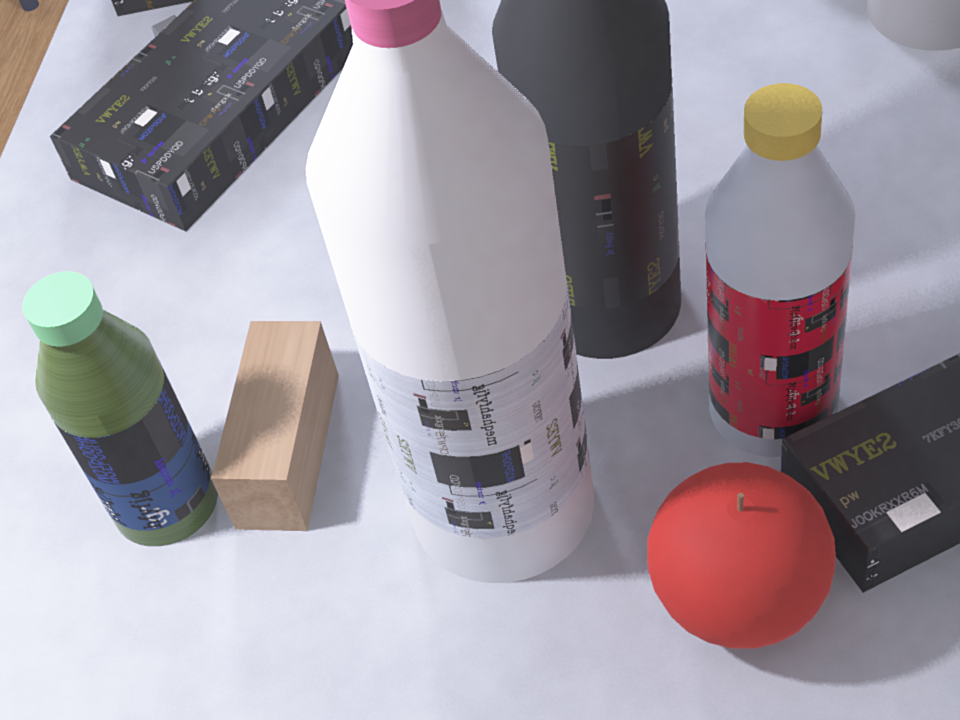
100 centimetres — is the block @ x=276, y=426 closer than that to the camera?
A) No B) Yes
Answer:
B
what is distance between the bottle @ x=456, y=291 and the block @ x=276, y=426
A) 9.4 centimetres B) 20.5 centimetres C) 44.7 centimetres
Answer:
B
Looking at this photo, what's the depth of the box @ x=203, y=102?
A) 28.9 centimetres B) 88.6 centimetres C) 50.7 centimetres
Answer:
B
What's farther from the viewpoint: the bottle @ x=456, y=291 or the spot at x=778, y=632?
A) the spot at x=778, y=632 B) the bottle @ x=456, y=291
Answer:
A
